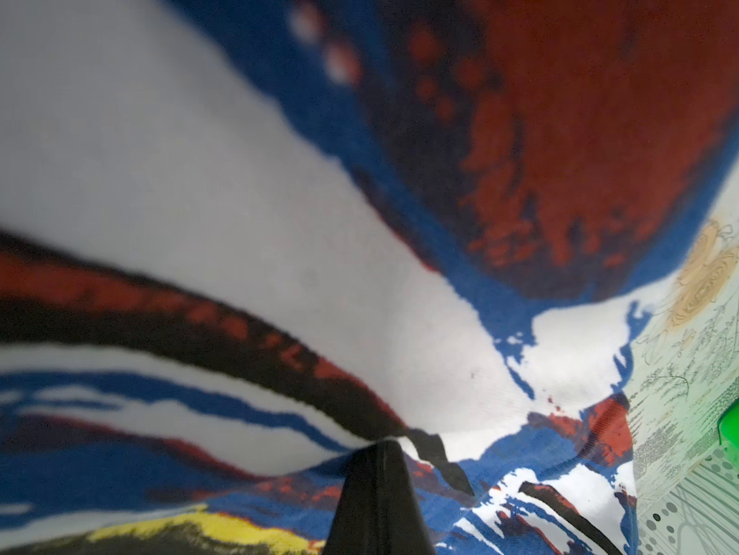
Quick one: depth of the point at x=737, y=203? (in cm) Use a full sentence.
The point at x=737, y=203 sits 12.6 centimetres from the camera.

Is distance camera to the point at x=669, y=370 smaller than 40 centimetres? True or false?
True

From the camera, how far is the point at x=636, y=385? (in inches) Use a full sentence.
The distance from the camera to the point at x=636, y=385 is 7.1 inches.

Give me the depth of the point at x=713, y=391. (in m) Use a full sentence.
Looking through the camera, the point at x=713, y=391 is about 0.285 metres away.

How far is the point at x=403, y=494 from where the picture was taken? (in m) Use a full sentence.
Measured from the camera, the point at x=403, y=494 is 0.071 metres away.

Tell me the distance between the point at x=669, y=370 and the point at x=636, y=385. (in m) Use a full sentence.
The Euclidean distance from the point at x=669, y=370 to the point at x=636, y=385 measures 0.038 metres.

